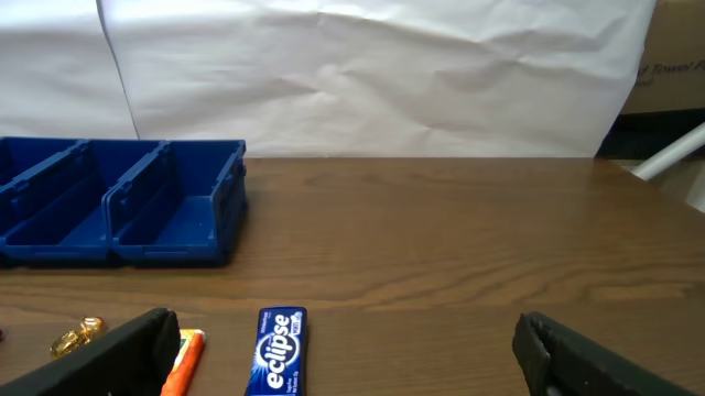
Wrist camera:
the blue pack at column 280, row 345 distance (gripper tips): 19cm
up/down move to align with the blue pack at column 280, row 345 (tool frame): down by 14cm
